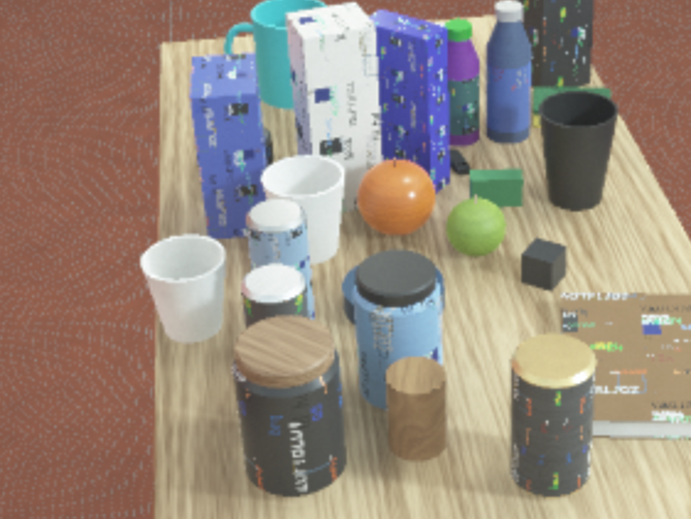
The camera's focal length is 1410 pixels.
**Does pixel (397, 377) appear closer to the camera than the box at (414, 92) in this picture? Yes or no?**
yes

**Quick one: depth of the cup at (576, 148) (feet)?**
4.7

**Report the depth value at the jar at (394, 316). Answer in feet.**
3.8

**Now determine: pixel (286, 360) or pixel (116, 320), which is farther from the camera?**
pixel (116, 320)

**Does pixel (493, 183) lie farther from the camera than pixel (311, 352)? Yes or no?**
yes

**How far is pixel (608, 220) from me, looking through this camera (feet)?**
4.8

**what is distance of pixel (370, 286) to the camera
Answer in feet.**
3.8

